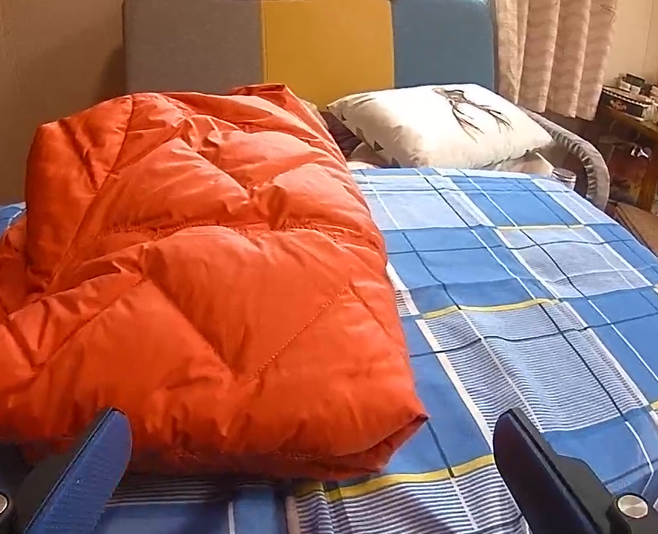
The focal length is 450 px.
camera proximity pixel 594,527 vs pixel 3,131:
pixel 594,527
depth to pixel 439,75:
137.1 centimetres
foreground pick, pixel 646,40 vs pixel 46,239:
pixel 46,239
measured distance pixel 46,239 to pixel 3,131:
168.2 centimetres
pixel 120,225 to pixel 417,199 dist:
48.5 centimetres
